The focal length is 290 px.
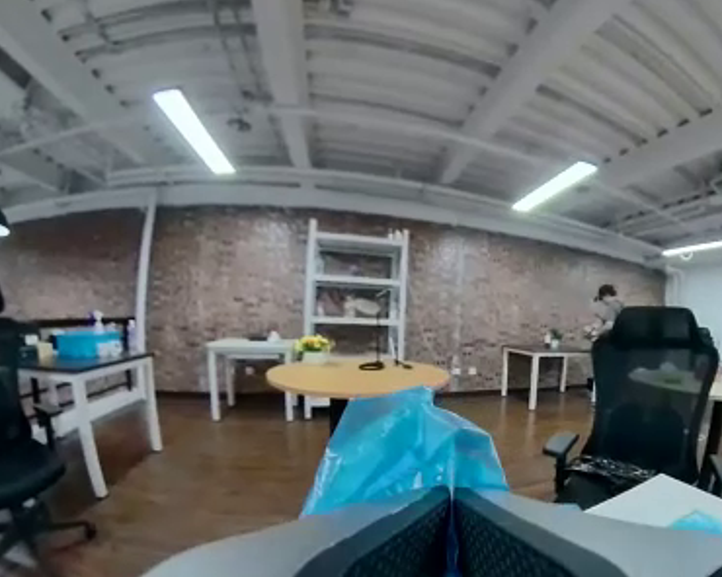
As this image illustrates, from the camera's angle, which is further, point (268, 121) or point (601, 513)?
point (268, 121)

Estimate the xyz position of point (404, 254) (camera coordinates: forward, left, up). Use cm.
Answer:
(315.9, -45.7, 37.1)

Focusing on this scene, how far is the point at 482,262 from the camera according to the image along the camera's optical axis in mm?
3920

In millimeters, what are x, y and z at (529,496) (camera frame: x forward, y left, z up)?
(1271, -942, -1240)

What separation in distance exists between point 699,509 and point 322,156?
415.1 centimetres

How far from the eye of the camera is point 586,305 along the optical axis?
3995 mm

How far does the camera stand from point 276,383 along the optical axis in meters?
1.324

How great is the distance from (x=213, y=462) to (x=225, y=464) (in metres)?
0.093

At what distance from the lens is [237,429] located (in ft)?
8.289

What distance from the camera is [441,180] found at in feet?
11.279

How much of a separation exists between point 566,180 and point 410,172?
81.92 inches

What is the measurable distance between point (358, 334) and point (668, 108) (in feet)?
13.175

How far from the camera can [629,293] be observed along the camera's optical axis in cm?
412.0

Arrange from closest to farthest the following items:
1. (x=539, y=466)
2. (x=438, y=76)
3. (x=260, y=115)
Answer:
1. (x=539, y=466)
2. (x=438, y=76)
3. (x=260, y=115)

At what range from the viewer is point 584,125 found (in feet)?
7.059

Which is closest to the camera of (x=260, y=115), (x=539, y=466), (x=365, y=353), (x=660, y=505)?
(x=660, y=505)

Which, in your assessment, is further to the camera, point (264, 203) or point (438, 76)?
point (264, 203)

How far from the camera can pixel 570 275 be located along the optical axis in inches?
158.75

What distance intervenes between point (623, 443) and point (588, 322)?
429.0cm

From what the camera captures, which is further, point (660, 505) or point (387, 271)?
point (387, 271)

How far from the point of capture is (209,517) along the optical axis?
4.153ft

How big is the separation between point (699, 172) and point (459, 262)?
3311 millimetres

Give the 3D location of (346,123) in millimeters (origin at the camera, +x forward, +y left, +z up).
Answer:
(2998, 213, 1704)
